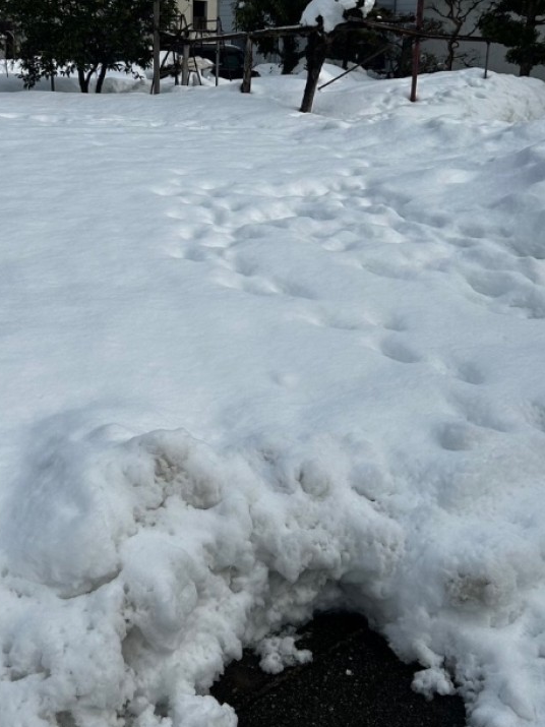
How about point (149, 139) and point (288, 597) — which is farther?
point (149, 139)

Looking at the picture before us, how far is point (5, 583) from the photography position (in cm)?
216

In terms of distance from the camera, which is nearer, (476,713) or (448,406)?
(476,713)

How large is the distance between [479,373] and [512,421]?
0.37 metres

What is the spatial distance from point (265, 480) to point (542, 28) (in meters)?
16.7

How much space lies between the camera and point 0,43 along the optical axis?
634 inches

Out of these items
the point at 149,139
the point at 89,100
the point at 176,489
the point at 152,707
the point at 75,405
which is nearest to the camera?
the point at 152,707

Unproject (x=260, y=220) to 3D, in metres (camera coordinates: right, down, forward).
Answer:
(-0.08, -0.91, 5.18)

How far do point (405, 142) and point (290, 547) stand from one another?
6.14 metres

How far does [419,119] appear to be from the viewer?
28.3ft

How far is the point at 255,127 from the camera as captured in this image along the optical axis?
32.3 feet

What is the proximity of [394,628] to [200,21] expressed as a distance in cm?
2554

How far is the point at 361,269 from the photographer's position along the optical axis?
4326 mm

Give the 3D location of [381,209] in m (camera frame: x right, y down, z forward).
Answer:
(0.71, -1.00, 5.37)

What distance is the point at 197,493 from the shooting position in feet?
8.06

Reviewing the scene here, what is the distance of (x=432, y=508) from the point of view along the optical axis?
103 inches

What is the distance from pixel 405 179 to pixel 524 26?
10286 mm

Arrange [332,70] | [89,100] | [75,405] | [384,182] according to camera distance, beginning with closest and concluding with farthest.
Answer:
[75,405]
[384,182]
[89,100]
[332,70]

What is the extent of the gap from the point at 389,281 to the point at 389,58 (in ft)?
56.0

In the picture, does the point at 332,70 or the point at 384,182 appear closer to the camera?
the point at 384,182

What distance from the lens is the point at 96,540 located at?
219cm

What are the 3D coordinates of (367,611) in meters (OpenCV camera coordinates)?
(0.29, 0.76, 2.54)

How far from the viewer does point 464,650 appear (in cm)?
234
